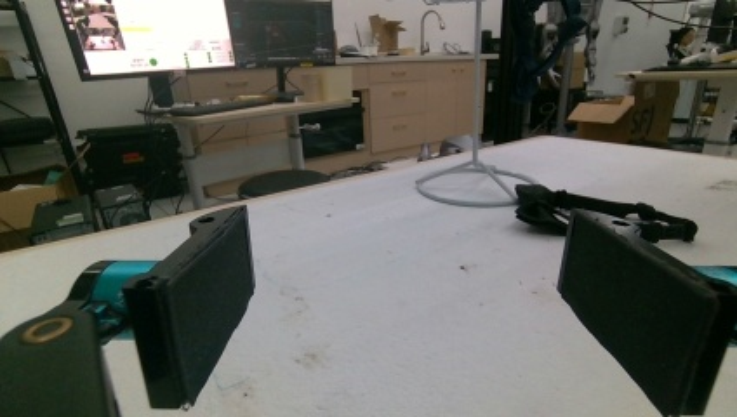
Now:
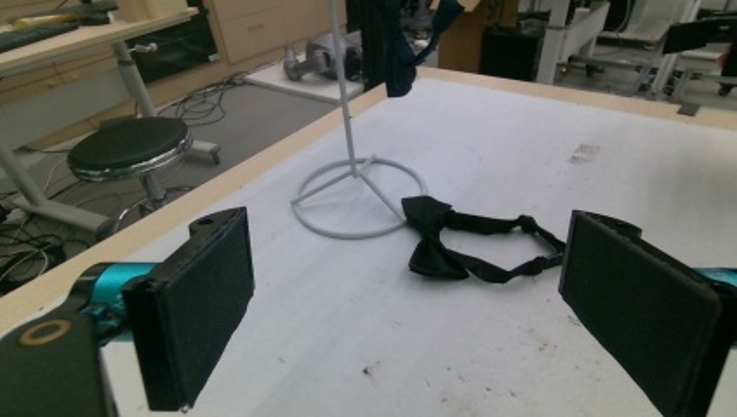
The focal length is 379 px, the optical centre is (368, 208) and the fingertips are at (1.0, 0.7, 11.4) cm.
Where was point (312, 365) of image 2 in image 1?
[415, 258]
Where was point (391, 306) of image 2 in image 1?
[494, 240]
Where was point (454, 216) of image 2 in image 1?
[565, 196]
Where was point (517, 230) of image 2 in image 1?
[633, 217]
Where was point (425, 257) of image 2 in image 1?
[532, 210]
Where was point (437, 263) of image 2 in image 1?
[542, 214]
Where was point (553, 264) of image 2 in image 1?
[670, 235]
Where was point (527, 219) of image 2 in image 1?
[645, 207]
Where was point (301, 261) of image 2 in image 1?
[417, 211]
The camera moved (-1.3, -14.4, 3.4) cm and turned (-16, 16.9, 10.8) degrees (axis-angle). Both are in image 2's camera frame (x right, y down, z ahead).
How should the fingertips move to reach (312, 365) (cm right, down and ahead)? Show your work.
Match in image 1: (415, 258)
Lens distortion: small
Without the rotation = (415, 258) rotated by (16, -16.9, -10.8) degrees = (301, 152)
Disparity in y = 152 - 365 = -213 px
Pixels from centre = 152 - 208 = -56 px
Depth = (focal length * move down - pixels from centre * move ahead) / disparity = (379 * (-14.4) - (-56) * 3.4) / (-213) = (-5457.6 - (-190.4)) / (-213) = -5267.2 / (-213) = 24.7 cm
Right of the camera = (x - centre x) * depth / focal length = (312 - 368) * 24.7 / 379 = -3.6 cm
Down from the camera = (y - centre y) * depth / focal length = (365 - 208) * 24.7 / 379 = 10.2 cm
From the fingertips = (right, down, depth) - fingertips = (-3.6, 10.2, 24.7) - (1.0, 0.7, 11.4) = (-4.6, 9.5, 13.3) cm
Would the fingertips close on that exact spot? no
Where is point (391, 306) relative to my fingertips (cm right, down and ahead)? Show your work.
Match in image 1: (494, 240)
Lens distortion: small
Without the rotation = (494, 240) rotated by (16, -16.9, -10.8) degrees = (373, 121)
Disparity in y = 121 - 306 = -185 px
Pixels from centre = 121 - 208 = -87 px
Depth = (focal length * move down - pixels from centre * move ahead) / disparity = (379 * (-14.4) - (-87) * 3.4) / (-185) = (-5457.6 - (-295.8)) / (-185) = -5161.8 / (-185) = 27.9 cm
Right of the camera = (x - centre x) * depth / focal length = (391 - 368) * 27.9 / 379 = 1.7 cm
Down from the camera = (y - centre y) * depth / focal length = (306 - 208) * 27.9 / 379 = 7.2 cm
From the fingertips = (right, down, depth) - fingertips = (1.7, 7.2, 27.9) - (1.0, 0.7, 11.4) = (0.7, 6.5, 16.5) cm
Would the fingertips close on that exact spot? no
